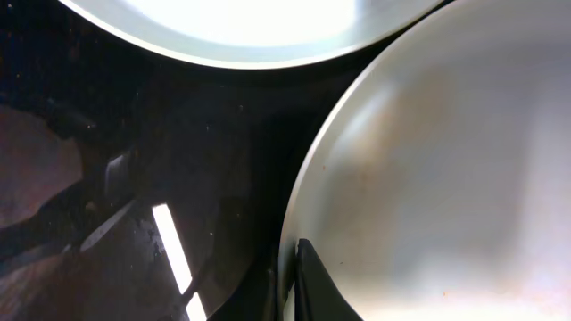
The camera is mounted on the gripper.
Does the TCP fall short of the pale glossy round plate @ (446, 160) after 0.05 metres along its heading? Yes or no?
No
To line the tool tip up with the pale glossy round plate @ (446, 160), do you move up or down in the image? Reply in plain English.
To point straight at the pale glossy round plate @ (446, 160), the robot's hand shifts in its camera picture up.
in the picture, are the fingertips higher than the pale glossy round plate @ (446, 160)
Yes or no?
No.
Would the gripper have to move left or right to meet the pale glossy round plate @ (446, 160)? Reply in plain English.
Relative to the gripper, the pale glossy round plate @ (446, 160) is on the right.
